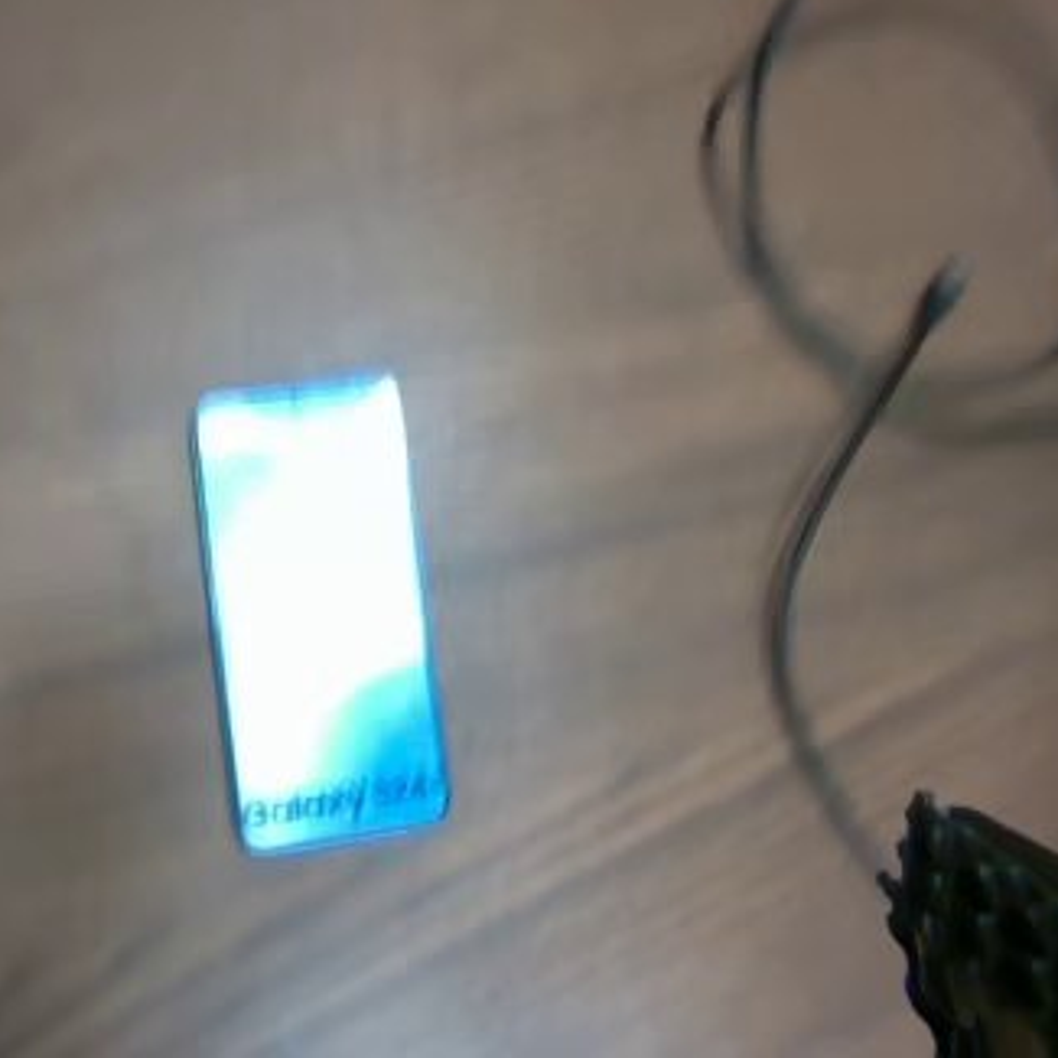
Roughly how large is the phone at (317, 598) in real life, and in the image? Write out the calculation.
True span ~ 16.4 cm
Endpoints: (291, 384), (347, 840)
Span in pixels = sqrt((347 - 291)**2 + (840 - 384)**2) = 459 px
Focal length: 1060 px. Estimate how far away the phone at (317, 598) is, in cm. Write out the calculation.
Depth = focal length * true span / span in pixels = 1060 * 16.4 / 459 = 37.9 cm
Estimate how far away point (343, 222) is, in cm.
41.1
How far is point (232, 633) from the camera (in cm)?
37.2
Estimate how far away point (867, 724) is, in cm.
41.8
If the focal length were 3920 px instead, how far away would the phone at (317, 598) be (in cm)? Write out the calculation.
Depth = focal length * true span / span in pixels = 3920 * 16.4 / 459 = 140.1 cm
